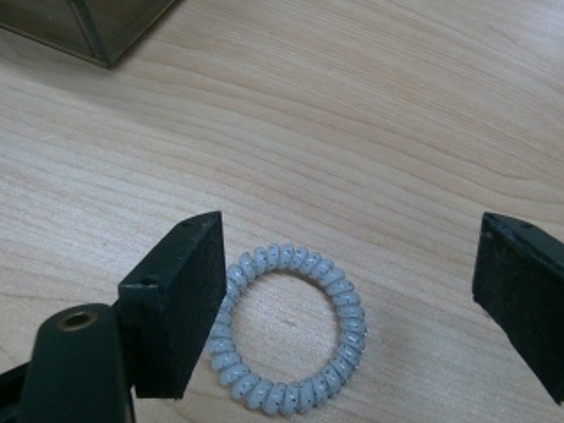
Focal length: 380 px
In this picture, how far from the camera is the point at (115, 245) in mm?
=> 138 millimeters
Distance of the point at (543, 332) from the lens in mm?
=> 68 millimeters
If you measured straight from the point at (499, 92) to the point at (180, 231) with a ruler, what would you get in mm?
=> 170 millimeters
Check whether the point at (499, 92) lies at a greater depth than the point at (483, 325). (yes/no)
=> yes
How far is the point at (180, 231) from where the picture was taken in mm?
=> 87 millimeters
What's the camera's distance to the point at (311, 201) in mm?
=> 148 millimeters
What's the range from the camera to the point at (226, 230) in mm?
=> 142 millimeters
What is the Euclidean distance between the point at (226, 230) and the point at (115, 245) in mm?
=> 38 millimeters
